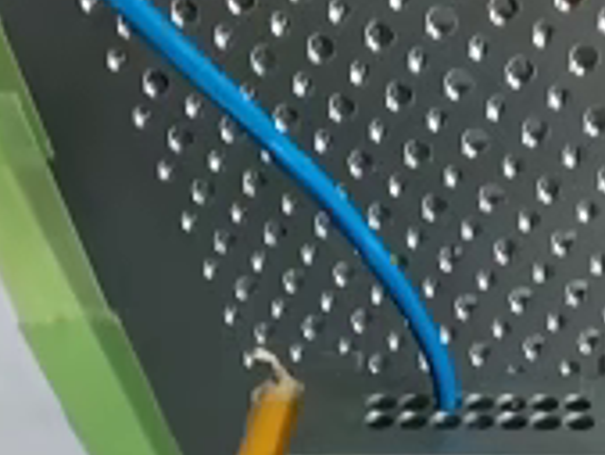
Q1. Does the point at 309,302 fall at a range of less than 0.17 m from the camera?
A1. No.

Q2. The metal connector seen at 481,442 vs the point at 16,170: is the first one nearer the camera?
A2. Yes.

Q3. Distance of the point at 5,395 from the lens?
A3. 47.0 cm, roughly.

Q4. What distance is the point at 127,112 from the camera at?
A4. 37.8 cm from the camera.

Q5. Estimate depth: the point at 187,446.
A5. 45.0 cm.

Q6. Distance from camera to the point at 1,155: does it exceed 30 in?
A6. No.

